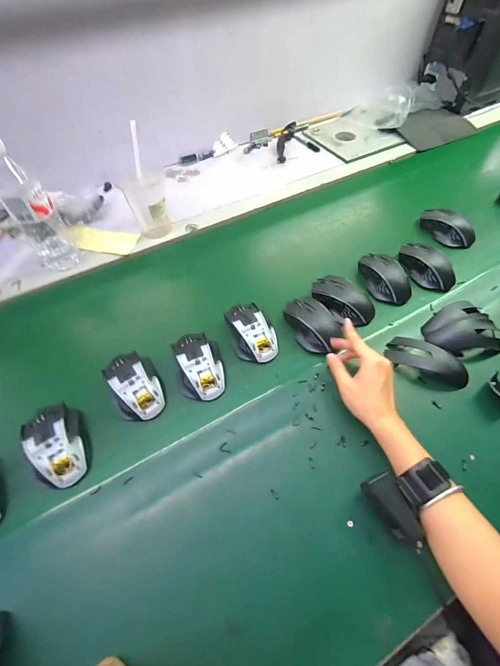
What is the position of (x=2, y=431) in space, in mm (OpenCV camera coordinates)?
(-630, 250, 797)

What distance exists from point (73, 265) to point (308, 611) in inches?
27.41

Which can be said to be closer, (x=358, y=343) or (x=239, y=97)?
(x=358, y=343)

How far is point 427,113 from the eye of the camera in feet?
2.949

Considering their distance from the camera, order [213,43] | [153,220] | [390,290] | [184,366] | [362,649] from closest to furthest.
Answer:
1. [362,649]
2. [184,366]
3. [390,290]
4. [153,220]
5. [213,43]

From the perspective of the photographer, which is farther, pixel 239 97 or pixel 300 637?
pixel 239 97

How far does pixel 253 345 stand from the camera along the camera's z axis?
1.622 ft

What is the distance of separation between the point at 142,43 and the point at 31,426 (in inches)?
30.44

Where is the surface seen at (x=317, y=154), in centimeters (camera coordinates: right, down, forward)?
(18.3, -48.5, 85.1)

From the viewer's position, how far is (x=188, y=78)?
2.397ft

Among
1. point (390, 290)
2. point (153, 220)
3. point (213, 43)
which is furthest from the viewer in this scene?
point (213, 43)

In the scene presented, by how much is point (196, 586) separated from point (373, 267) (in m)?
0.555

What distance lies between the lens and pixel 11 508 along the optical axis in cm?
39.7

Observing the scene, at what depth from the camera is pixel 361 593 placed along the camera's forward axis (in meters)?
0.343

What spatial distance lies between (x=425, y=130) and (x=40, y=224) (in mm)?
987

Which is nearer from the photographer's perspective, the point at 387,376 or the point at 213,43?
the point at 387,376

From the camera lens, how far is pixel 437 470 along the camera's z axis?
357 millimetres

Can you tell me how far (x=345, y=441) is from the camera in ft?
1.390

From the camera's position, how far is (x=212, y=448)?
0.426 m

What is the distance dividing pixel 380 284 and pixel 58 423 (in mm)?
552

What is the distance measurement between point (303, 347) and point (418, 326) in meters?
0.194

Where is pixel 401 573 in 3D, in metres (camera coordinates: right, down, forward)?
(0.168, 0.266, 0.346)

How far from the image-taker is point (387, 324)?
540mm
